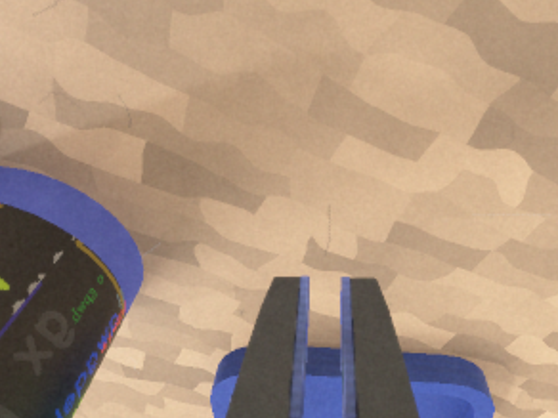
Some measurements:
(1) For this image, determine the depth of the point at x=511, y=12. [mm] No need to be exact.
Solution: 83 mm.
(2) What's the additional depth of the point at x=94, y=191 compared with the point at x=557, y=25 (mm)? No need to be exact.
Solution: 44 mm.
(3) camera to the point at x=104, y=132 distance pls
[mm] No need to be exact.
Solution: 114 mm.
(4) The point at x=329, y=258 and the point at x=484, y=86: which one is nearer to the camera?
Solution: The point at x=484, y=86.
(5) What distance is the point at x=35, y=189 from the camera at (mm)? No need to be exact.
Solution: 120 mm.
